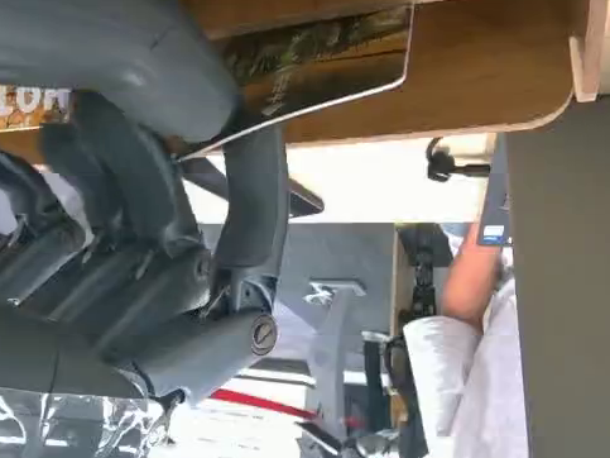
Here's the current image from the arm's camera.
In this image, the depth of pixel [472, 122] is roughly fifteen centimetres.
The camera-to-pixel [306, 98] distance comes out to thirteen centimetres.
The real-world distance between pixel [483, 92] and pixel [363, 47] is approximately four centimetres.
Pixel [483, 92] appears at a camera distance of fifteen centimetres.
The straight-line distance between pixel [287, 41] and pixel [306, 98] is two centimetres.
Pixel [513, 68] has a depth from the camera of fifteen centimetres.
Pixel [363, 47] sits thirteen centimetres from the camera.
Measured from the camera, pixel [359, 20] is thirteen centimetres away.
